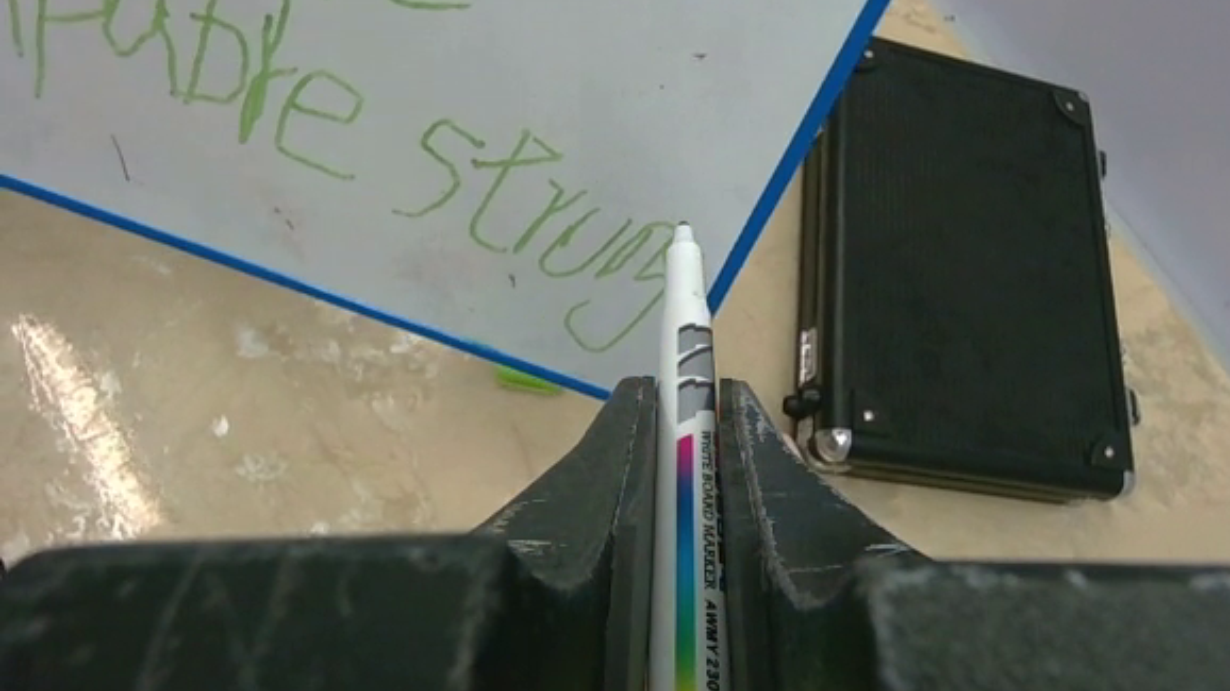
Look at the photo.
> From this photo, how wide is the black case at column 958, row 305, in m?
0.206
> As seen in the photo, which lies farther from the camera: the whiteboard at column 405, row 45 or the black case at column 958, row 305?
black case
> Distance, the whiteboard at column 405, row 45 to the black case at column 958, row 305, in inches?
14.6
